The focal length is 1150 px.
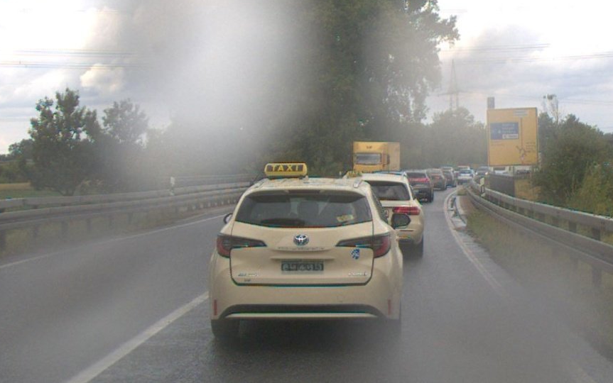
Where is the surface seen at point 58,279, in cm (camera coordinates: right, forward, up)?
(-347, 1651, -119)

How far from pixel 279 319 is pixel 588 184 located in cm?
2159

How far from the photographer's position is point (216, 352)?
995 centimetres

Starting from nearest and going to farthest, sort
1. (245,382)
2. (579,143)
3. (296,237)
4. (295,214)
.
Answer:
(245,382) < (296,237) < (295,214) < (579,143)

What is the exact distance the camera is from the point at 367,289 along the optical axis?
9710 millimetres

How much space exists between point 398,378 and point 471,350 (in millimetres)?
723

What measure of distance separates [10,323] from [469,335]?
462 cm

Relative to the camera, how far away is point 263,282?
9.76 meters

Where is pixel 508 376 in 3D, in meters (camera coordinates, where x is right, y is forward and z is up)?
(1.54, 8.65, -1.34)

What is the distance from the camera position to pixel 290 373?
29.9 feet

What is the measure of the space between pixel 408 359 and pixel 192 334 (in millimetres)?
2447

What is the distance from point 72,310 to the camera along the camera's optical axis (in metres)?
12.9

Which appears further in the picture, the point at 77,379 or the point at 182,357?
the point at 182,357

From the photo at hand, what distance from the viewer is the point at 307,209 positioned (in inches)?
415

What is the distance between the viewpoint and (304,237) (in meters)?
9.69

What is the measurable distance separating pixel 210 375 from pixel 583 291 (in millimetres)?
6575

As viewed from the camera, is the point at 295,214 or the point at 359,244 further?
the point at 295,214

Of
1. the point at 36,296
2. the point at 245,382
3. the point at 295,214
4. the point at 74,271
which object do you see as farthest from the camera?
the point at 74,271

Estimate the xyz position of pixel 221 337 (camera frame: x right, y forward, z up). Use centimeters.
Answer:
(-72, 993, -119)

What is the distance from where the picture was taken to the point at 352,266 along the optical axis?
9707 mm

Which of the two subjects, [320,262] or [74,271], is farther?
[74,271]

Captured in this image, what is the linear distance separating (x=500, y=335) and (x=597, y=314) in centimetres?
137

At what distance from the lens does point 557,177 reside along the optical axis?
32933mm
